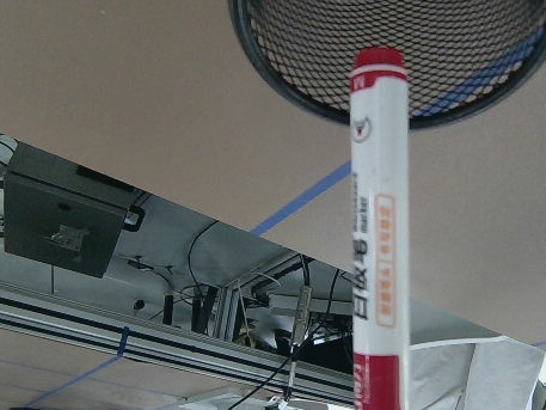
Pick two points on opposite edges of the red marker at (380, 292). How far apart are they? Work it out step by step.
Physical size ≈ 1.3 cm
Opposite edges: (353, 293), (407, 292)
Size in pixels = √((407 − 353)² + (293 − 292)²) = 54 px
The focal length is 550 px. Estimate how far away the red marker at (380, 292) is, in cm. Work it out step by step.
Depth = focal length × physical size ÷ size in pixels = 550 × 1.3 ÷ 54 = 13.2 cm
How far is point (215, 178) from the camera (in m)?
0.44
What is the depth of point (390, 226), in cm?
12.8
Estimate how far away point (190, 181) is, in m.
0.45
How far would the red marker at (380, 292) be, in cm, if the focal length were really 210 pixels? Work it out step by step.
Depth = focal length × physical size ÷ size in pixels = 210 × 1.3 ÷ 54 = 5.1 cm
